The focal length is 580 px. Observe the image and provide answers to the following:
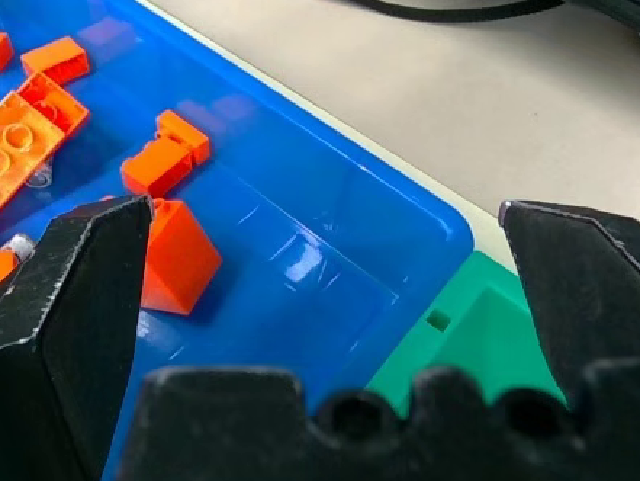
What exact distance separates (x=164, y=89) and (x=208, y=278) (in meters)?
0.10

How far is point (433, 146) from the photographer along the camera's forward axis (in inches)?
12.49

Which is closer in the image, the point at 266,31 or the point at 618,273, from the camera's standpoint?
the point at 618,273

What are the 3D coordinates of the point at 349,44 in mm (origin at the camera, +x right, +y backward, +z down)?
(18, -355, -124)

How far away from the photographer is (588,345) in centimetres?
8.0

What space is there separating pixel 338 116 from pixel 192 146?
9.3 cm

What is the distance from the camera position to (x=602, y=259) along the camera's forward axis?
2.96 inches

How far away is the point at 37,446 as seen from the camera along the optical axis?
6.2 cm

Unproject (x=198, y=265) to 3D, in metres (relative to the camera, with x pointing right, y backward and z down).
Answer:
(-0.047, -0.219, 0.009)

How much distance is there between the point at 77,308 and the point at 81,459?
0.02m

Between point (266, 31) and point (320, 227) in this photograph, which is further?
point (266, 31)

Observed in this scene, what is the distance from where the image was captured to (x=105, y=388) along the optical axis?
2.90 inches

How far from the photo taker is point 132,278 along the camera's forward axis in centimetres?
8.9

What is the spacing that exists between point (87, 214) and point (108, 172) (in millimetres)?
201

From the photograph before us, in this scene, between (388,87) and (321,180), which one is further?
(388,87)

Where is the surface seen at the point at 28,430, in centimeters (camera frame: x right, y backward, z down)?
(-3.1, -6.1, 2.0)

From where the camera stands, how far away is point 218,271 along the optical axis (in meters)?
0.24

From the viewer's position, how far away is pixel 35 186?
0.25m

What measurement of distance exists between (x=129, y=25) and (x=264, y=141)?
3.44 inches

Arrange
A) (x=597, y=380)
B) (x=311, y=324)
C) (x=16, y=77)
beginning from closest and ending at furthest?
(x=597, y=380) < (x=311, y=324) < (x=16, y=77)

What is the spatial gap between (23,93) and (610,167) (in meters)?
0.31

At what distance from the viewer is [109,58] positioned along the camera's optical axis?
0.28 m

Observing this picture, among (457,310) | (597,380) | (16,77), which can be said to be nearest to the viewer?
(597,380)
